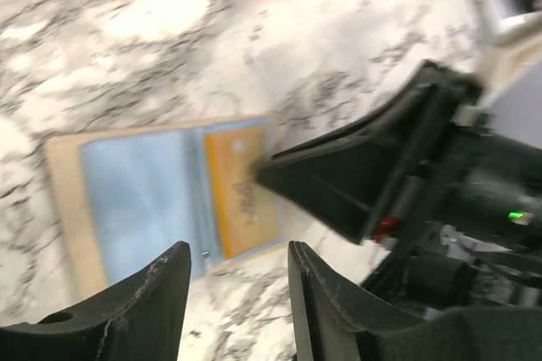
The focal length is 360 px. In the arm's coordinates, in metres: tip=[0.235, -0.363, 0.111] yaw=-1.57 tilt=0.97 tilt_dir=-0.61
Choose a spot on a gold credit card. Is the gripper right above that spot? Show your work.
Gold credit card: pixel (236, 147)
Spot straight below the gripper: (147, 220)
Error right in the image ≈ 0.062 m
Error up in the image ≈ 0.045 m
Image right, in the arm's axes = (cos(yaw), sin(yaw)) = (cos(-1.57), sin(-1.57)) = (0.001, -1.000)
Image up, in the arm's axes = (-sin(yaw), cos(yaw)) = (1.000, 0.001)
Move = error right · image right + error up · image up = 0.062 · (0.001, -1.000) + 0.045 · (1.000, 0.001) = (0.045, -0.062) m
Target = tip + move = (0.235, -0.363) + (0.045, -0.062) = (0.280, -0.425) m
Distance to move = √(0.045² + (-0.062)²) = 0.077 m
Lined up (within 0.02 m)? 0.077 ≥ 0.02, so no
